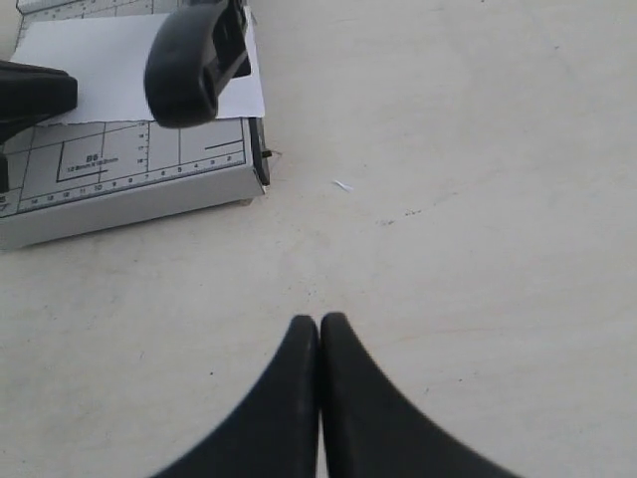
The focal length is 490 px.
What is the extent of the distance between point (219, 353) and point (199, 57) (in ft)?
0.58

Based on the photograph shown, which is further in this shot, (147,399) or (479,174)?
(479,174)

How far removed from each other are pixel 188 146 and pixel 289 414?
25.0 centimetres

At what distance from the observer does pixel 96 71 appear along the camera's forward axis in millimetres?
354

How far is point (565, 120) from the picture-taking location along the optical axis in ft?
1.03

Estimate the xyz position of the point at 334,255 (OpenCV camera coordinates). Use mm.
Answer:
(11, 23, 291)

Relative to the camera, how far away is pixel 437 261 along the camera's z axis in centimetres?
27.9

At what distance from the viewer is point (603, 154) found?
297mm

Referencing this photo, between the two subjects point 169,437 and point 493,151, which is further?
point 493,151

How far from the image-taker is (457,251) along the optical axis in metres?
0.28

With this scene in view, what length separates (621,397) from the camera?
0.23 meters

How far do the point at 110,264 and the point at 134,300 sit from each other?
33 mm

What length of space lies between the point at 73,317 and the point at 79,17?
9.52 inches

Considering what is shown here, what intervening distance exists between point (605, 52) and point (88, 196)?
35.0 centimetres

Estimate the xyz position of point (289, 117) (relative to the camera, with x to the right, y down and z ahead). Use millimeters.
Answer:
(-20, -72, 353)

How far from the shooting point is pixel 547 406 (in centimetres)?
23.3

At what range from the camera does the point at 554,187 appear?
0.29 meters

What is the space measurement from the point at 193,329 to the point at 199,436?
0.06 m

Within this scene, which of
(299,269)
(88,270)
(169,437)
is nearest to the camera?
(169,437)

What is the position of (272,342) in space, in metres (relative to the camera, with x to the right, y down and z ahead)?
(-0.025, 0.068, 0.270)

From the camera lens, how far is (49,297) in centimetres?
30.8

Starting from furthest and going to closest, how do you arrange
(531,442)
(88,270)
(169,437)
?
(88,270) > (169,437) > (531,442)

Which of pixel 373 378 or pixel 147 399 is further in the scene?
pixel 147 399
